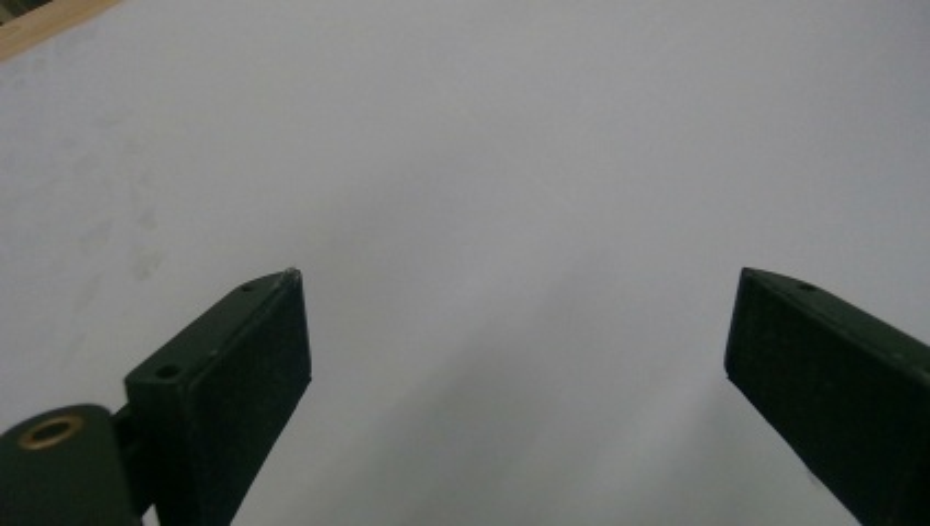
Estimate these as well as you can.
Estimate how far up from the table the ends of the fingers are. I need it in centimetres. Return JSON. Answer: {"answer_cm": 4.0}
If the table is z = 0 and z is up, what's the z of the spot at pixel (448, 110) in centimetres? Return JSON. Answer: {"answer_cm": 0.0}
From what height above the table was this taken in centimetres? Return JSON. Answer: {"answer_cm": 14.3}
